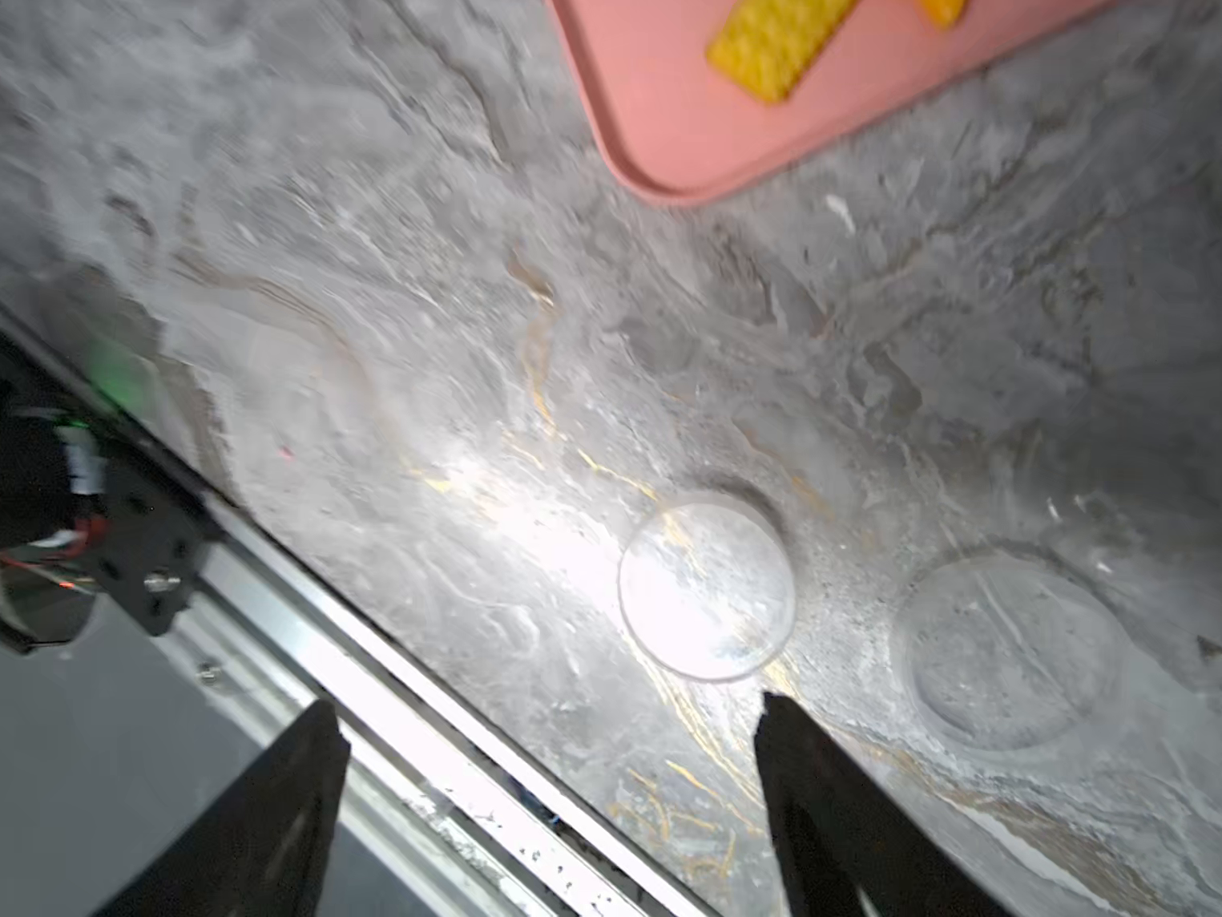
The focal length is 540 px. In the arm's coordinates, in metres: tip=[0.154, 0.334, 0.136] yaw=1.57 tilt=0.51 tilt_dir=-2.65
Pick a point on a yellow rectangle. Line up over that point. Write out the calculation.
Yellow rectangle: pixel (783, 26)
Where the gripper would land: (640, 553)
Gap right in the image ≈ 0.049 m
Gap up in the image ≈ 0.177 m
Image right, in the arm's axes = (cos(yaw), sin(yaw)) = (cos(1.57), sin(1.57)) = (0.001, 1.000)
Image up, in the arm's axes = (-sin(yaw), cos(yaw)) = (-1.000, 0.001)
Move = gap right × image right + gap up × image up = 0.049 × (0.001, 1.000) + 0.177 × (-1.000, 0.001) = (-0.177, 0.049) m
Goal = tip + move = (0.154, 0.334) + (-0.177, 0.049) = (-0.023, 0.383) m
Length of the move = √((-0.177)² + 0.049²) = 0.184 m
Already lined up (within 0.02 m)? 0.184 ≥ 0.02, so no
